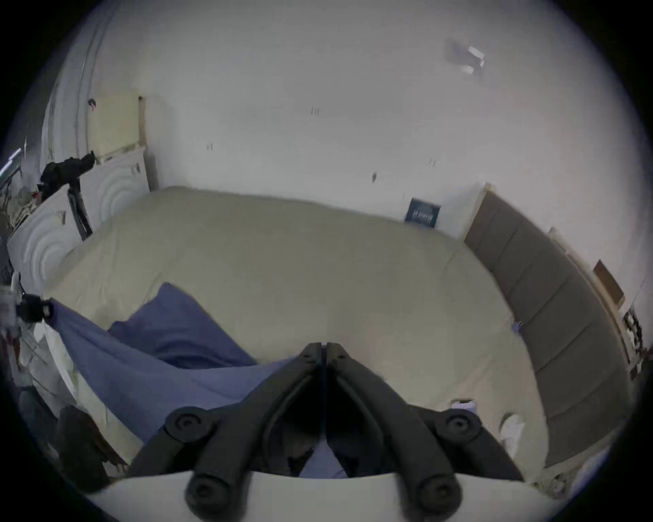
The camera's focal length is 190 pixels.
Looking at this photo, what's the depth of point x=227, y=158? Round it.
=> 37 inches.
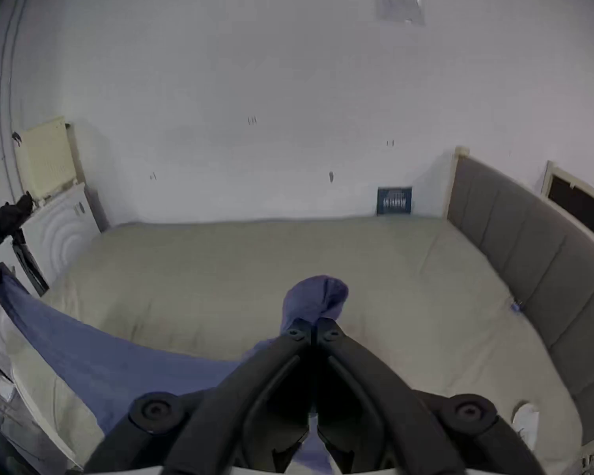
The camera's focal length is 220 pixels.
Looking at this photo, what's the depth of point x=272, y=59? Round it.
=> 29 inches.
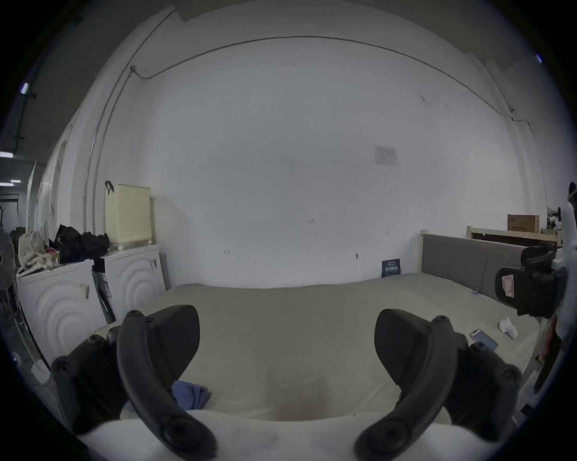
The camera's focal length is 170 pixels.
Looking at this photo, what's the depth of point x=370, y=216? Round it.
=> 47 inches.
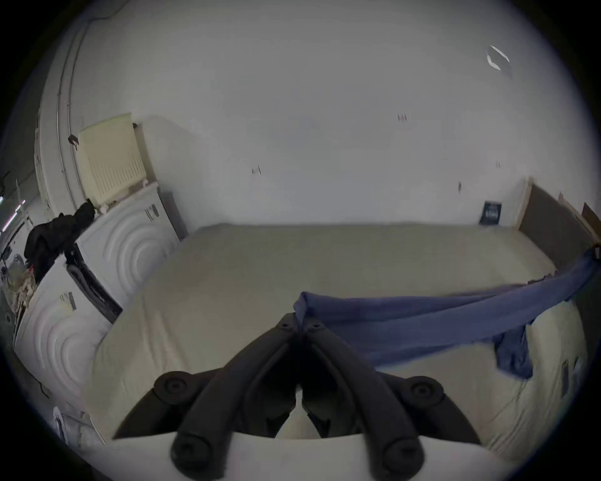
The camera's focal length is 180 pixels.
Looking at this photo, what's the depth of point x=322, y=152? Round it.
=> 26 inches.
